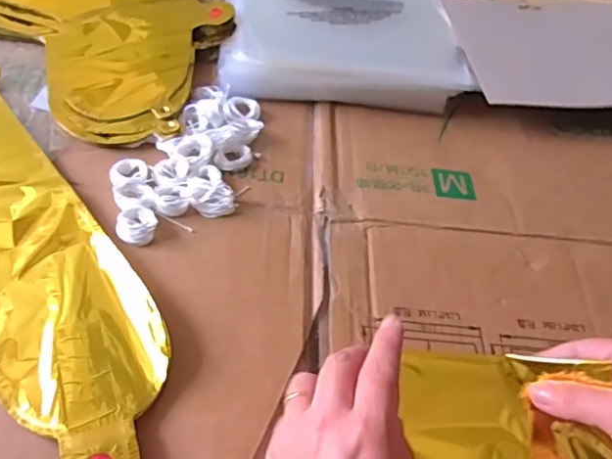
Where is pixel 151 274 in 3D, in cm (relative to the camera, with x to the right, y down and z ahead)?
(-10.8, 3.1, 38.3)

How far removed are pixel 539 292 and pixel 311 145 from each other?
213 millimetres

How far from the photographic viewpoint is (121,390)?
319mm

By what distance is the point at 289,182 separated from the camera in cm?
46.3

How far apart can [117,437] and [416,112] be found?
385 millimetres

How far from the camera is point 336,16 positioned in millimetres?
579

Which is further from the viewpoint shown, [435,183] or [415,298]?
[435,183]

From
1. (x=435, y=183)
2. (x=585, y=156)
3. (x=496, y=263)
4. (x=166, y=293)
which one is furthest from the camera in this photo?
(x=585, y=156)

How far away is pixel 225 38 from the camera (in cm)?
54.9

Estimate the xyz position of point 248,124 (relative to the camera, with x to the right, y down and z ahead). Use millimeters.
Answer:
(-50, -88, 486)

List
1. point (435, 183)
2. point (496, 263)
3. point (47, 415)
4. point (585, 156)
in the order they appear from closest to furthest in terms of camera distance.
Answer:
1. point (47, 415)
2. point (496, 263)
3. point (435, 183)
4. point (585, 156)

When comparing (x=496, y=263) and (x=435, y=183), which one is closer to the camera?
(x=496, y=263)

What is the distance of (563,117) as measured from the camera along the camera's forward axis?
1.841ft

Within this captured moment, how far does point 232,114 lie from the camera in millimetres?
491

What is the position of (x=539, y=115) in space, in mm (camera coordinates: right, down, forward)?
(211, -102, 556)

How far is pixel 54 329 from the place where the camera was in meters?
0.338

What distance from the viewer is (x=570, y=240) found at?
468 mm

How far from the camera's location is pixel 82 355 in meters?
0.330

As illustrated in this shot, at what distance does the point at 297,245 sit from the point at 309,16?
0.870 feet

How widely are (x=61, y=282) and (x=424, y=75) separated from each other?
0.366 metres

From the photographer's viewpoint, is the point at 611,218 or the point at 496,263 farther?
the point at 611,218

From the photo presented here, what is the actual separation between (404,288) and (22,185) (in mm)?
293

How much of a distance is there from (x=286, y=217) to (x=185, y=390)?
0.517ft
